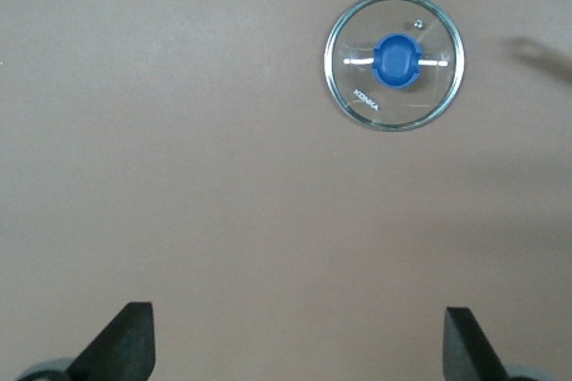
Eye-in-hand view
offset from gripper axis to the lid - Right: 8.5 cm and up: 13.4 cm.
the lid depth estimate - 56.8 cm.
